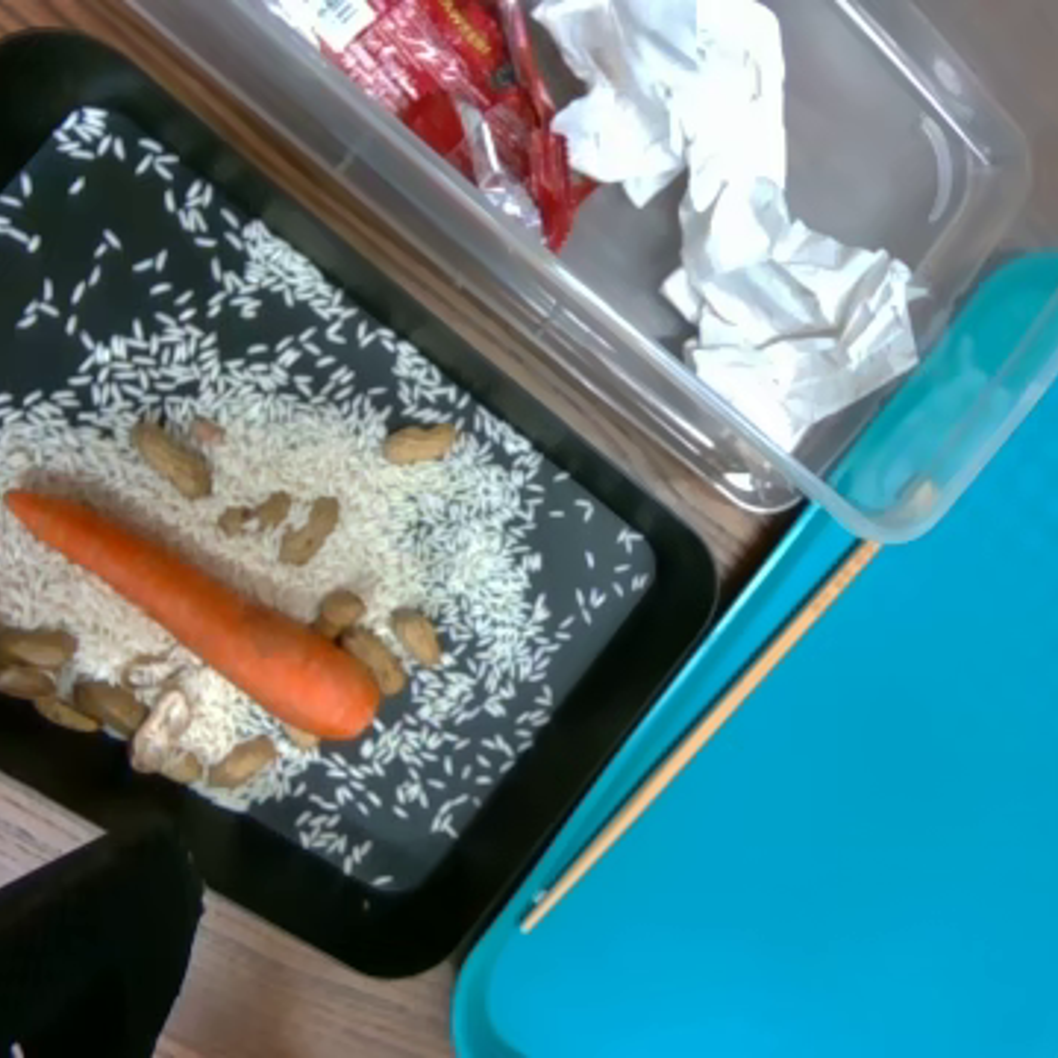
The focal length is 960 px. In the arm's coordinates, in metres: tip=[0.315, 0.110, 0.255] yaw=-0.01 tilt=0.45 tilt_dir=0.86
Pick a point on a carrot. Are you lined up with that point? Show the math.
Carrot: pixel (286, 665)
Spot straight below the gripper: (434, 541)
Gap right in the image ≈ -0.049 m
Gap up in the image ≈ -0.035 m
Image right, in the arm's axes = (cos(yaw), sin(yaw)) = (cos(-0.01), sin(-0.01)) = (1.000, -0.010)
Image up, in the arm's axes = (-sin(yaw), cos(yaw)) = (0.010, 1.000)
Move = gap right × image right + gap up × image up = -0.049 × (1.000, -0.010) + (-0.035) × (0.010, 1.000) = (-0.049, -0.035) m
Target = tip + move = (0.315, 0.110) + (-0.049, -0.035) = (0.266, 0.075) m
Length of the move = √((-0.049)² + (-0.035)²) = 0.060 m
Lined up (within 0.02 m)? 0.060 ≥ 0.02, so no
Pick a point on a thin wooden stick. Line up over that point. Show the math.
Thin wooden stick: pixel (856, 562)
Spot straight below the gripper: (434, 541)
Gap right in the image ≈ 0.167 m
Gap up in the image ≈ -0.012 m
Image right, in the arm's axes = (cos(yaw), sin(yaw)) = (cos(-0.01), sin(-0.01)) = (1.000, -0.010)
Image up, in the arm's axes = (-sin(yaw), cos(yaw)) = (0.010, 1.000)
Move = gap right × image right + gap up × image up = 0.167 × (1.000, -0.010) + (-0.012) × (0.010, 1.000) = (0.167, -0.014) m
Target = tip + move = (0.315, 0.110) + (0.167, -0.014) = (0.482, 0.096) m
Length of the move = √(0.167² + (-0.014)²) = 0.168 m
Already lined up (within 0.02 m)? 0.168 ≥ 0.02, so no
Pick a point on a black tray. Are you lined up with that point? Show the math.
Black tray: pixel (45, 74)
Spot straight below the gripper: (434, 541)
Gap right in the image ≈ -0.112 m
Gap up in the image ≈ 0.145 m
Image right, in the arm's axes = (cos(yaw), sin(yaw)) = (cos(-0.01), sin(-0.01)) = (1.000, -0.010)
Image up, in the arm's axes = (-sin(yaw), cos(yaw)) = (0.010, 1.000)
Move = gap right × image right + gap up × image up = -0.112 × (1.000, -0.010) + 0.145 × (0.010, 1.000) = (-0.111, 0.146) m
Target = tip + move = (0.315, 0.110) + (-0.111, 0.146) = (0.204, 0.256) m
Length of the move = √((-0.111)² + 0.146²) = 0.183 m
Lined up (within 0.02 m)? 0.183 ≥ 0.02, so no
